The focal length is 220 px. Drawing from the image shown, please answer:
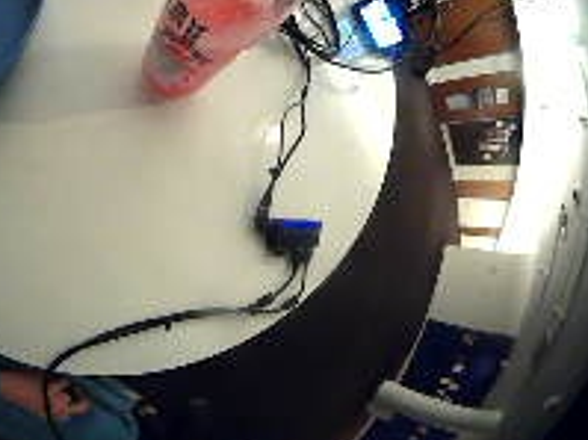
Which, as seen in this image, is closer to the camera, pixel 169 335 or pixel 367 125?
pixel 169 335

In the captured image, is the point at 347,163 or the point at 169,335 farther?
the point at 347,163

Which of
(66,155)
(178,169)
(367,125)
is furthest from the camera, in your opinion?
(367,125)

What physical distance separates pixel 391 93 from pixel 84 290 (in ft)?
2.419

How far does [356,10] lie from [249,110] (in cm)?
43.2

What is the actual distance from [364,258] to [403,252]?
466mm

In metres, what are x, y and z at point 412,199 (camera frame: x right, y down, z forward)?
(1.023, -0.136, 1.860)

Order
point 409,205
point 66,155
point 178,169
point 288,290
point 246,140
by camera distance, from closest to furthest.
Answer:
point 66,155
point 178,169
point 246,140
point 288,290
point 409,205

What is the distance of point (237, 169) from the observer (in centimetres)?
24.5

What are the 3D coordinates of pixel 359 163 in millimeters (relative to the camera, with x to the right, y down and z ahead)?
(130, -105, 431)

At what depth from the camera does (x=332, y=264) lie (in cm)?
40.5

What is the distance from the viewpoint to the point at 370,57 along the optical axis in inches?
17.19

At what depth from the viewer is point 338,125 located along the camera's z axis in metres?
0.372

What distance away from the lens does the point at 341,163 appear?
38.8cm

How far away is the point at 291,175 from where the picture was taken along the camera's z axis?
0.307m

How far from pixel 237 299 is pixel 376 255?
1.535 m

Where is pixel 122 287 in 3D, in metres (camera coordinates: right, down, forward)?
(-0.159, 0.076, 0.176)

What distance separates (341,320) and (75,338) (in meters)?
1.585

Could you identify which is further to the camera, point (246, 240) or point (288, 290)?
point (288, 290)

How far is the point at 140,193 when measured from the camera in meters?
0.174

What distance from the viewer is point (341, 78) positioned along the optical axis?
1.211 feet

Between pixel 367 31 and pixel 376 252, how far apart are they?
4.834 ft

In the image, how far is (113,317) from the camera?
0.172 meters
